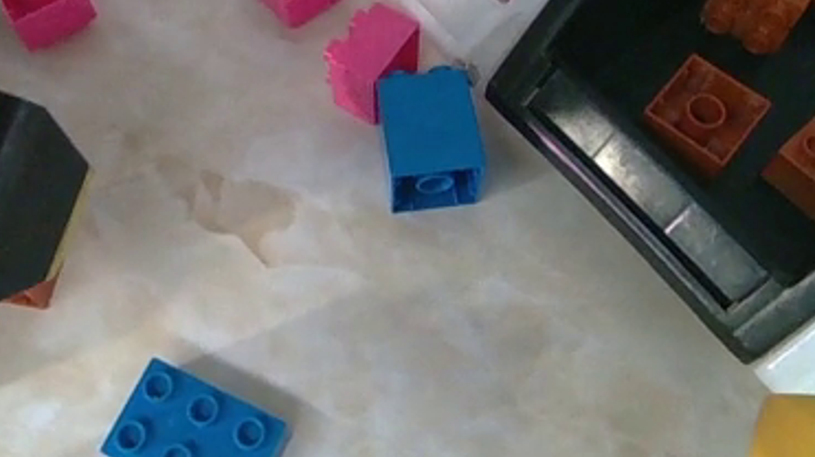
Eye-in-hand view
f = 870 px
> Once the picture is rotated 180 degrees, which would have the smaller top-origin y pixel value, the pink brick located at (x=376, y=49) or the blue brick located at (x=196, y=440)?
the blue brick
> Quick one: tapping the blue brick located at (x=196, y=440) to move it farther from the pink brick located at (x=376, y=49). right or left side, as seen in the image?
right
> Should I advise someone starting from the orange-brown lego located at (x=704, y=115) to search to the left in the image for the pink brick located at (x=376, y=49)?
yes
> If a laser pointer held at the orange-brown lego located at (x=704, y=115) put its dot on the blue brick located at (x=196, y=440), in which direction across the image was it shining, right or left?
left
